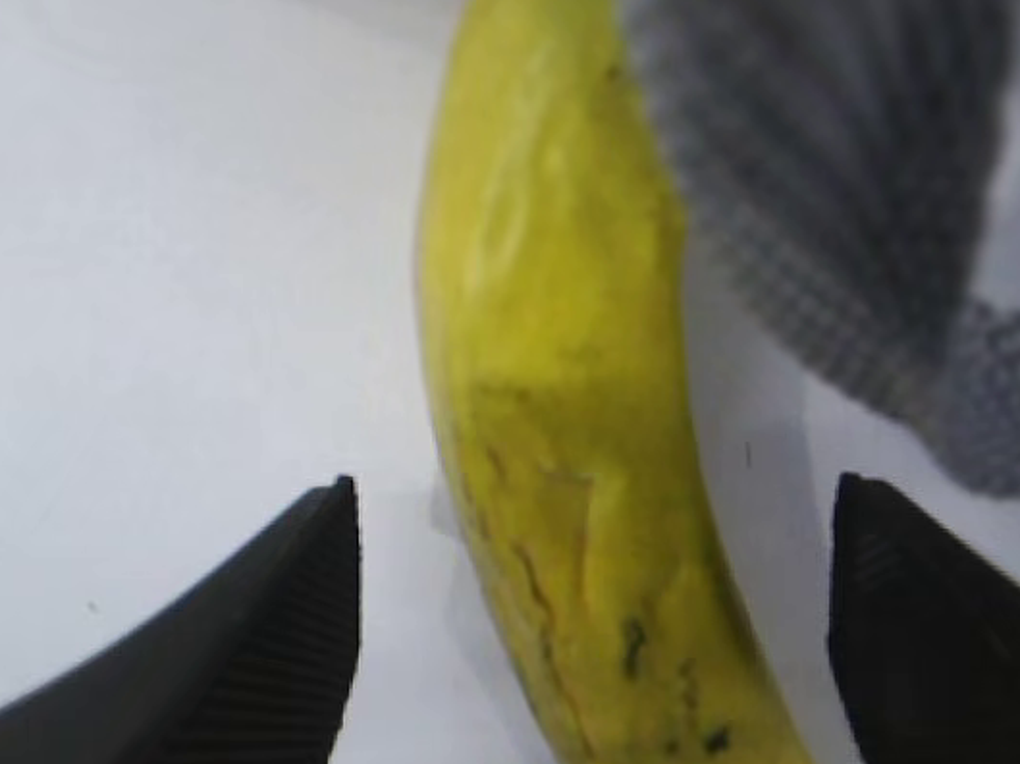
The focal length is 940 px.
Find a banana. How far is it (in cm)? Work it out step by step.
Location: (560, 436)
Edges: (440, 445), (686, 379)
Size in the image = √((686 − 440)² + (445 − 379)²) = 255 px
Real size ≈ 3.2 cm
Distance = focal length × real size ÷ size in the image = 940 × 3.2 ÷ 255 = 11.8 cm
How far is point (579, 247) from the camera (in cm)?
11.1
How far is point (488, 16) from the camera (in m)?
0.114
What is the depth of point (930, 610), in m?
0.091
